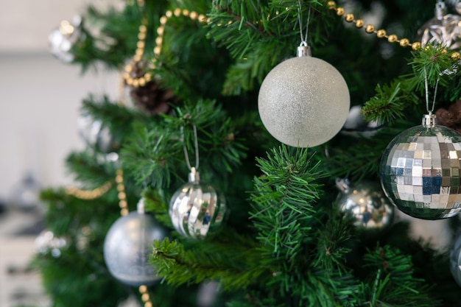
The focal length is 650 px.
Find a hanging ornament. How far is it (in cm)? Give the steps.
Location: (303, 98)
Opposite edges: (300, 6), (303, 146)
Size in the image = √((303 − 300)² + (146 − 6)²) = 140 px
Physical size ≈ 11.8 cm
Distance from the camera = focal length × physical size ÷ size in the image = 650 × 11.8 ÷ 140 = 54.8 cm
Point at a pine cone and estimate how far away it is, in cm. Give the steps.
Location: (151, 95)
Opposite edges: (131, 72), (167, 112)
Size in the image = √((167 − 131)² + (112 − 72)²) = 54 px
Physical size ≈ 5.9 cm
Distance from the camera = focal length × physical size ÷ size in the image = 650 × 5.9 ÷ 54 = 71.0 cm
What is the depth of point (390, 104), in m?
0.554
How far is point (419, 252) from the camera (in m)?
0.671
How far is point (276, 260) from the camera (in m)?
0.623
